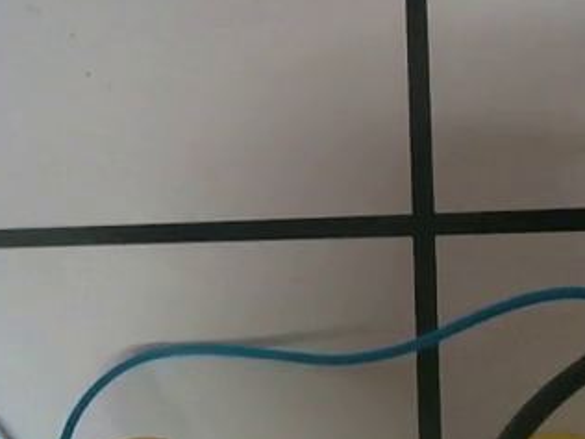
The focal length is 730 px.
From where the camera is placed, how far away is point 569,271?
0.12m

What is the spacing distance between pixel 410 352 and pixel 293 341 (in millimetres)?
22

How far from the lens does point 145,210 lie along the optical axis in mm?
145

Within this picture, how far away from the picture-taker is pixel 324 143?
13.5cm

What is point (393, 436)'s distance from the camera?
0.424 ft

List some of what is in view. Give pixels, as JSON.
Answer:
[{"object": "blue cable", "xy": [348, 358]}]

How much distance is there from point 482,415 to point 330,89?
2.53 inches

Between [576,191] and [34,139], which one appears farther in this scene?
[34,139]

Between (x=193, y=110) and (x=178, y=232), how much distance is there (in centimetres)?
2.4

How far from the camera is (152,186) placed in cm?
14.5

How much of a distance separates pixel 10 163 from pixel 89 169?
1.9cm

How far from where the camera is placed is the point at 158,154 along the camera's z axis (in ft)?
0.47

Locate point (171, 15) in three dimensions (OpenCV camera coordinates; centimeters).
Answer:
(-2.4, -4.0, 14.6)

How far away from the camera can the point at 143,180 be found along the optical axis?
14.5 cm

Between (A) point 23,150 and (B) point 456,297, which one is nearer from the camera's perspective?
(B) point 456,297

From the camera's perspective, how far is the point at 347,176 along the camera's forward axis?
13.4 cm

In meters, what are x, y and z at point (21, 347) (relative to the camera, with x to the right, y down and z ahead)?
(-0.055, 0.026, 0.151)
